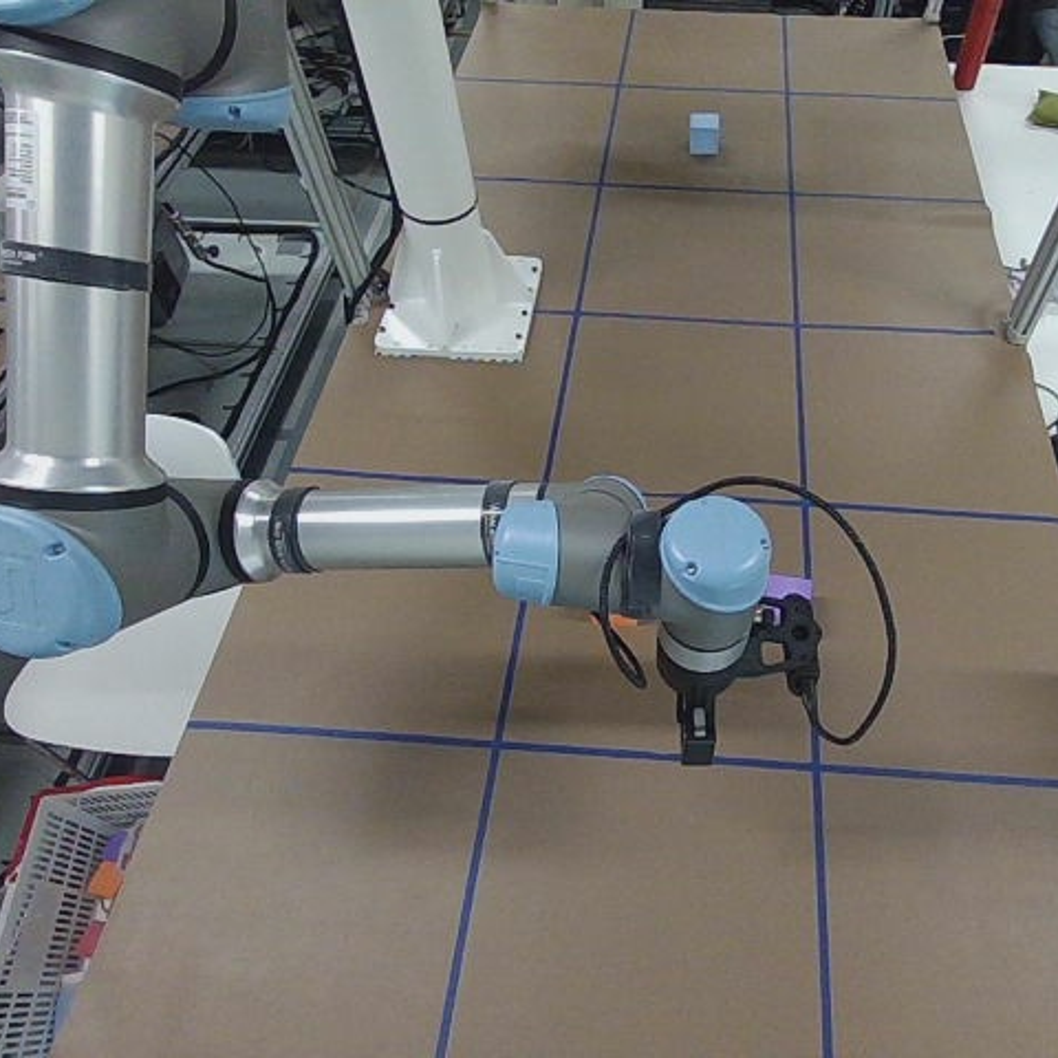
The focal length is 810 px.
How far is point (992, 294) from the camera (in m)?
1.509
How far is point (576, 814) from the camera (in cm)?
97.1
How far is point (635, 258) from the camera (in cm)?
157.1
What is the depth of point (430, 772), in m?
1.002
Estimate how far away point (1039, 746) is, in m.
1.021
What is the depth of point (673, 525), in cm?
55.2
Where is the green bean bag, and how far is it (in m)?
(1054, 109), 2.018 m
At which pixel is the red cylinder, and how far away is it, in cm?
(977, 36), 202.6 cm
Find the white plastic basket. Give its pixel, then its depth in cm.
(47, 907), 156.6 cm
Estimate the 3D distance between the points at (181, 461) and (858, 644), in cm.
119.8
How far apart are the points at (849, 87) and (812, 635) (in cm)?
174.7
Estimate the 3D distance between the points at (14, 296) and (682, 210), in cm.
130.5
